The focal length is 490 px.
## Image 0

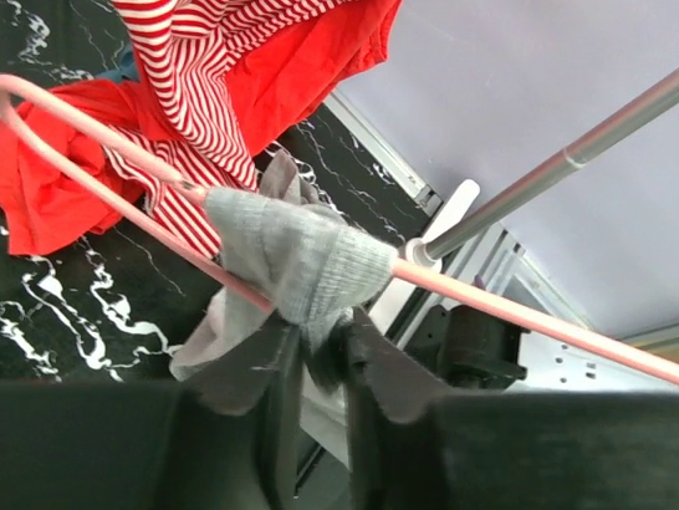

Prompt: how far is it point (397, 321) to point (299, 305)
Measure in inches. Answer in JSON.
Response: {"estimate_in": 19.0}

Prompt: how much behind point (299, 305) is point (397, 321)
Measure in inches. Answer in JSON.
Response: {"estimate_in": 18.6}

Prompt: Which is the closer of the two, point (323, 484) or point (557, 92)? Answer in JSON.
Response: {"estimate": "point (323, 484)"}

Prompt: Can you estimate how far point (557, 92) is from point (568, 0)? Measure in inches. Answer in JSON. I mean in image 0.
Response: {"estimate_in": 4.2}

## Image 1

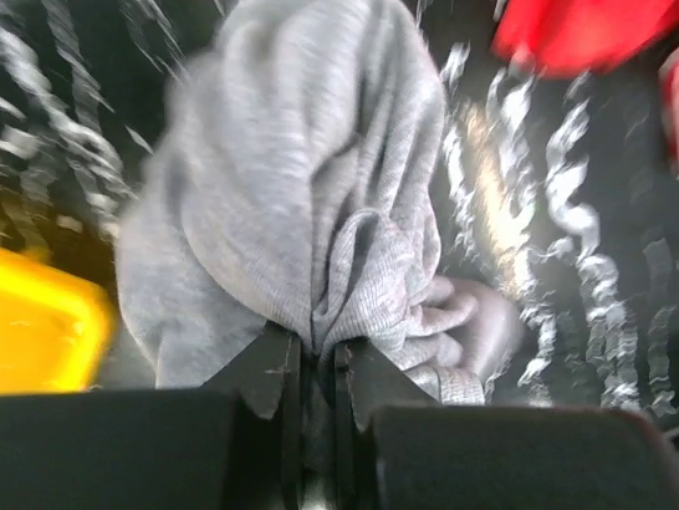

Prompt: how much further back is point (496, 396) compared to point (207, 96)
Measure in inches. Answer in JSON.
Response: {"estimate_in": 8.5}

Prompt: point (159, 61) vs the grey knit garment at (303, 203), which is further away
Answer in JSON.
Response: {"estimate": "point (159, 61)"}

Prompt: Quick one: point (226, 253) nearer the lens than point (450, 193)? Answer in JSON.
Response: {"estimate": true}

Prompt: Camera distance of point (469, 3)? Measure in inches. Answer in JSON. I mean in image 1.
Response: {"estimate_in": 11.0}

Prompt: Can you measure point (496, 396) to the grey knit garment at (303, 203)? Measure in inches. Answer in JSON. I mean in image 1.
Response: {"estimate_in": 11.1}

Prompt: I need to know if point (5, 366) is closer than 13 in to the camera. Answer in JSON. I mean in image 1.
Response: {"estimate": true}

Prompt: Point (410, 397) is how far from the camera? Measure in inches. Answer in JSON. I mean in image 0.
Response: {"estimate_in": 3.0}

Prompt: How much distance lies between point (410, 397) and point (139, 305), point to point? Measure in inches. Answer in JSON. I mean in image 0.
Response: {"estimate_in": 16.8}

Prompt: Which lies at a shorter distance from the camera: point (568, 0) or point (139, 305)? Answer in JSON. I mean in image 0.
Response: {"estimate": "point (139, 305)"}

